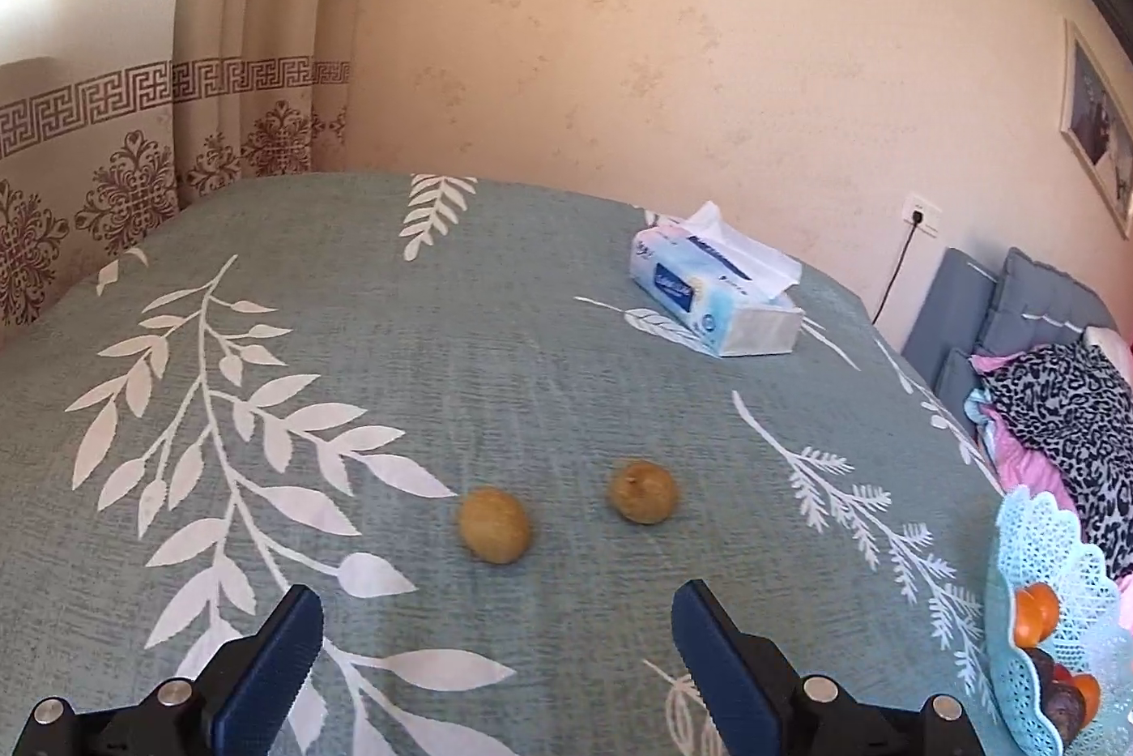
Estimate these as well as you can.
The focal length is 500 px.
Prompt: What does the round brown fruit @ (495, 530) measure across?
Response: roughly 2.6 cm

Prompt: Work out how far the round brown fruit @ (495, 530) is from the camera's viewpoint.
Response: roughly 17.5 cm

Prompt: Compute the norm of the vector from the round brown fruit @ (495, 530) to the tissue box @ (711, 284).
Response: roughly 24.7 cm

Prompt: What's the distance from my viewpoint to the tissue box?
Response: roughly 31.0 cm

